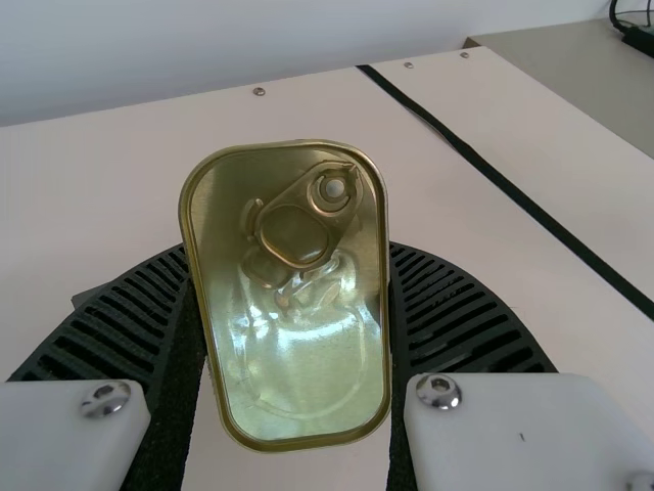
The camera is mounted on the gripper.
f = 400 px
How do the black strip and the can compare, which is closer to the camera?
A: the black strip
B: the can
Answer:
B
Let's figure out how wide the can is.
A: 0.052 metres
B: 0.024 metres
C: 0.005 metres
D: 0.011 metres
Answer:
A
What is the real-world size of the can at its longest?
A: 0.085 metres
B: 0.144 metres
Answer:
A
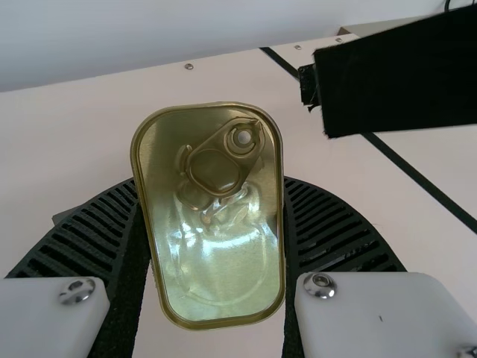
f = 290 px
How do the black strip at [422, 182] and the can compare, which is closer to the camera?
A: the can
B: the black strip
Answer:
A
